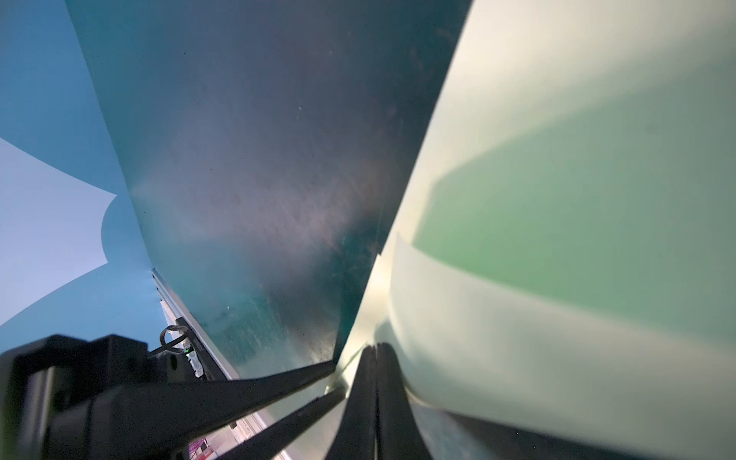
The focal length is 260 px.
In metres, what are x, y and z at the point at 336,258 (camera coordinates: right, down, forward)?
(-0.014, 0.017, 0.104)

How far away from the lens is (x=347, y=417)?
63 mm

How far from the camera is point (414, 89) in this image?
6.4 cm

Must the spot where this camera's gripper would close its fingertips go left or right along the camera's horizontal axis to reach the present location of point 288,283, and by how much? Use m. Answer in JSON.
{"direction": "left", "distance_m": 0.043}

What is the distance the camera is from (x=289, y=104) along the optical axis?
0.098 metres

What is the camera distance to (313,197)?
10.4 cm

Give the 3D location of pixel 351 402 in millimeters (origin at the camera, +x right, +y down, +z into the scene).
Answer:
(-5, 47, 68)

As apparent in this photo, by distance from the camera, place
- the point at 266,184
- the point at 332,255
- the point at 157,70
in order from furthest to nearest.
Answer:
the point at 157,70, the point at 266,184, the point at 332,255

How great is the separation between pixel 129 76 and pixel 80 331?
0.540m

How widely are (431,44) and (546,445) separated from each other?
9.6 cm

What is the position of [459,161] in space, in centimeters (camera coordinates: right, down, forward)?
(2.1, -1.1, 6.0)

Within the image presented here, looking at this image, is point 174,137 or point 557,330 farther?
point 174,137

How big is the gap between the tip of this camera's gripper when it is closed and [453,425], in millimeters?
33

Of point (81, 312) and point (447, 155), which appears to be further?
point (81, 312)

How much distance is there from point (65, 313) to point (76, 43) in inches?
17.67

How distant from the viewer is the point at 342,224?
0.096 meters

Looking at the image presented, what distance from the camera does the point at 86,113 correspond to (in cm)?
44.6

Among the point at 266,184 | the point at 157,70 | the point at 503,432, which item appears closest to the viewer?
the point at 503,432

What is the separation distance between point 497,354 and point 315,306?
8.5cm

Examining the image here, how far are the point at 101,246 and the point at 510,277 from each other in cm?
70.5

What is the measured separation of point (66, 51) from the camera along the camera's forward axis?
41.9cm

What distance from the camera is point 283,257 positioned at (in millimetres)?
135

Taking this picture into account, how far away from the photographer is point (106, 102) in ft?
1.299

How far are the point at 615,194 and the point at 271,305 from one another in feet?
0.552

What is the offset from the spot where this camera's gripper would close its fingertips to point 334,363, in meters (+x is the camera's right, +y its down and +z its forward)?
(-0.016, 0.018, 0.032)

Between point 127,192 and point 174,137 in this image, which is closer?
point 174,137

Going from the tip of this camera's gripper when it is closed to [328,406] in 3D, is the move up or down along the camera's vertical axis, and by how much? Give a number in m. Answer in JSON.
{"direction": "down", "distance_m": 0.035}
